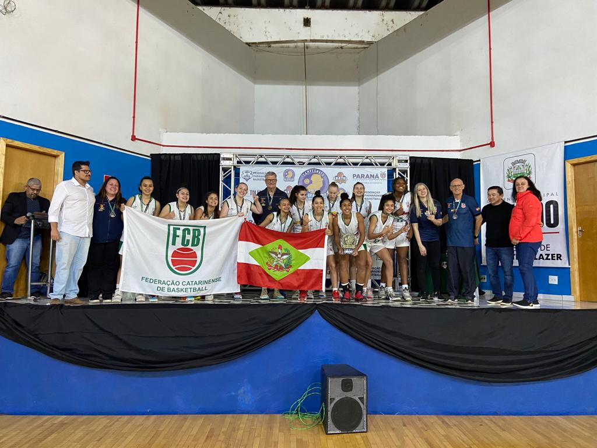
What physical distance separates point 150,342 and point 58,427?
0.89 meters

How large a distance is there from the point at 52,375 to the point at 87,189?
1858 millimetres

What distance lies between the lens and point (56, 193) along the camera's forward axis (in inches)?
151

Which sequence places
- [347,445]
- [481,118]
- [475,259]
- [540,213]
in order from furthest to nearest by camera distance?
[481,118] → [475,259] → [540,213] → [347,445]

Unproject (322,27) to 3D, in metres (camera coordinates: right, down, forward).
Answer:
(0.62, -5.16, 9.86)

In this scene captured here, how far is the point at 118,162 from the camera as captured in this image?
6.29m

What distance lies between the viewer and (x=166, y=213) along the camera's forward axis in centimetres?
440

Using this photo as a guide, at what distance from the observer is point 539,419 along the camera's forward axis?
10.7 ft

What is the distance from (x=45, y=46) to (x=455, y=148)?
688 cm

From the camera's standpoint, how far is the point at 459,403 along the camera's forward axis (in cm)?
335

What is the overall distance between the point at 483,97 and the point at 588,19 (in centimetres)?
177

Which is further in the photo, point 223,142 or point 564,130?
point 223,142

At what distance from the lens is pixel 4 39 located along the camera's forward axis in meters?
4.73

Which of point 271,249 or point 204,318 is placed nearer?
point 204,318

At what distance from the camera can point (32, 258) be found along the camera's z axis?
15.0 feet

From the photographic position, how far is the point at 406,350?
3.38m

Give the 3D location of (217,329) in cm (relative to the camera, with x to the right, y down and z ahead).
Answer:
(-74, 96, 344)

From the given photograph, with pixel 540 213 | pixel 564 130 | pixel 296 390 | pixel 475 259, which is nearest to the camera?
pixel 296 390

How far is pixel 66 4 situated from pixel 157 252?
4.15m

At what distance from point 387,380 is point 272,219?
220cm

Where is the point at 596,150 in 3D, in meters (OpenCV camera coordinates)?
(4.13, -1.02, 5.22)

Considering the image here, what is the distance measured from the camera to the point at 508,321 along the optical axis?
3486mm

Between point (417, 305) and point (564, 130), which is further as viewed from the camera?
point (564, 130)
